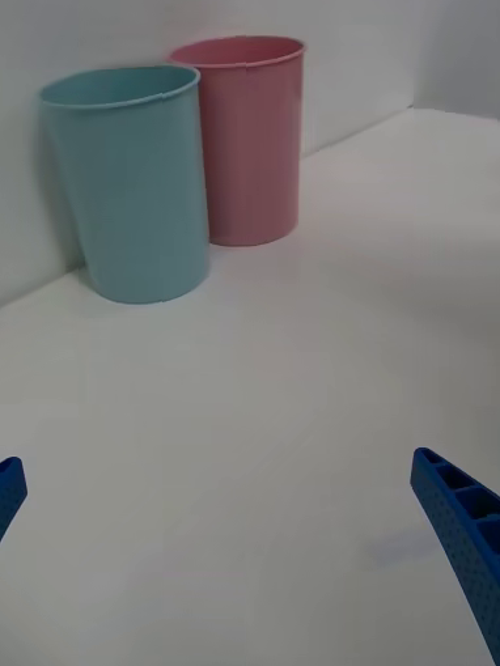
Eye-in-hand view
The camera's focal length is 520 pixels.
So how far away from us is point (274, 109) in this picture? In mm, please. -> 576 millimetres
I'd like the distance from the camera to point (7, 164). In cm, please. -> 53.7 centimetres
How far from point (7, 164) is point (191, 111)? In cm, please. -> 21.2 centimetres
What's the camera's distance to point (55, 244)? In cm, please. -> 62.0 centimetres
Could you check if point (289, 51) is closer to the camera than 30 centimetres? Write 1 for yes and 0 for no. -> 0
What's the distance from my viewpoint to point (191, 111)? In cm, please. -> 49.7 centimetres
